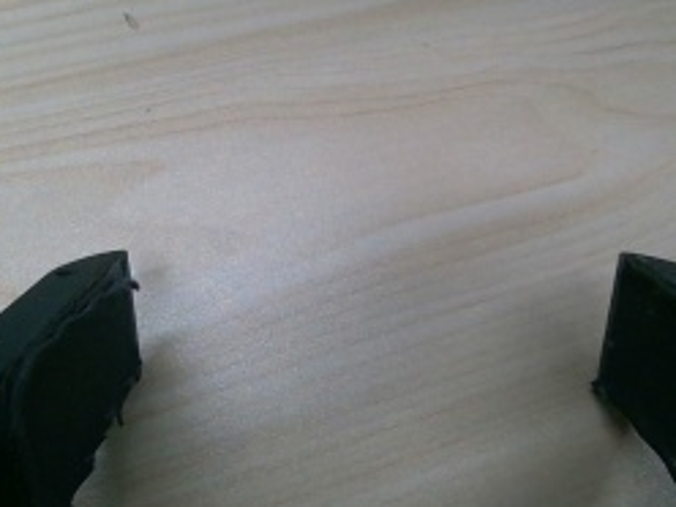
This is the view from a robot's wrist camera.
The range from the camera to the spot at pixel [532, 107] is 13.0 centimetres.
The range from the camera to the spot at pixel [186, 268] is 11.0 centimetres.
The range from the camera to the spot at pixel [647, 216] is 11.8 centimetres.
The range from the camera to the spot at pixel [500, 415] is 10.2 centimetres.
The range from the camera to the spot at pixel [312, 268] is 11.1 centimetres.
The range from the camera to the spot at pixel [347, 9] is 14.5 centimetres.
